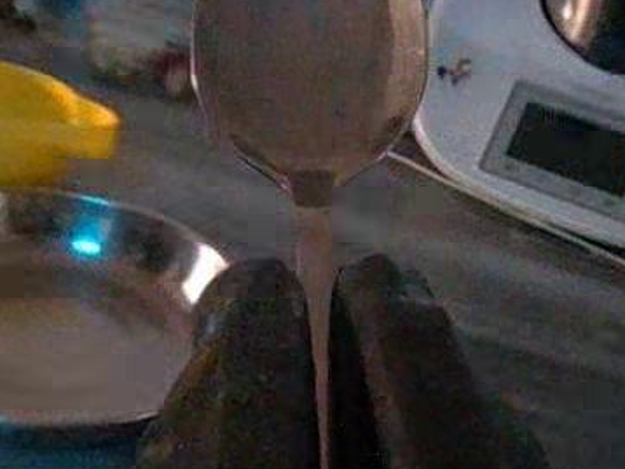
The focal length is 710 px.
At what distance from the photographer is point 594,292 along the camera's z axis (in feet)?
1.501

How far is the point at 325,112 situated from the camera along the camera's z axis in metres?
0.116

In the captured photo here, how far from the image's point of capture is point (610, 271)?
0.497m

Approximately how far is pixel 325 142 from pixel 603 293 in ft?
1.285

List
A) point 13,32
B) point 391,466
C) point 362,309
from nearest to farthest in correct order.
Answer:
1. point 391,466
2. point 362,309
3. point 13,32

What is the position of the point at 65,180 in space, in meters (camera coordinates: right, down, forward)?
(-0.127, -0.028, 0.354)

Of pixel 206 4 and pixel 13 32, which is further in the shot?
pixel 13 32

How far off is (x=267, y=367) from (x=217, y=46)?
6.8 cm

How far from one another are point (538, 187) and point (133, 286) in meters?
0.324

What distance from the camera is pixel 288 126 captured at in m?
0.116

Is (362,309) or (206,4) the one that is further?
(206,4)

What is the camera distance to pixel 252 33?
0.117 metres

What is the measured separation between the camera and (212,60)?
11.8cm

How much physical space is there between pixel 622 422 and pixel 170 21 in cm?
44.3

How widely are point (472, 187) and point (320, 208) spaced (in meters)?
0.422

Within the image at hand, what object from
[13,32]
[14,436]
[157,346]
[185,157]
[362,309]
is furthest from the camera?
[13,32]

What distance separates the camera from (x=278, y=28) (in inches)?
4.60

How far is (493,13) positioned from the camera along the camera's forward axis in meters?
0.568

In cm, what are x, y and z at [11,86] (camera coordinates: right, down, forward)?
(-16.3, -8.0, 37.3)

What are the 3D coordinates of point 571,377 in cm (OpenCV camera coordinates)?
(12.6, 7.0, 34.7)

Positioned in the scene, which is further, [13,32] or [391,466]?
[13,32]

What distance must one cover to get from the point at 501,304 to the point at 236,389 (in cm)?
35.8

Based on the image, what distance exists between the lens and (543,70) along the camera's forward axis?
1.786ft
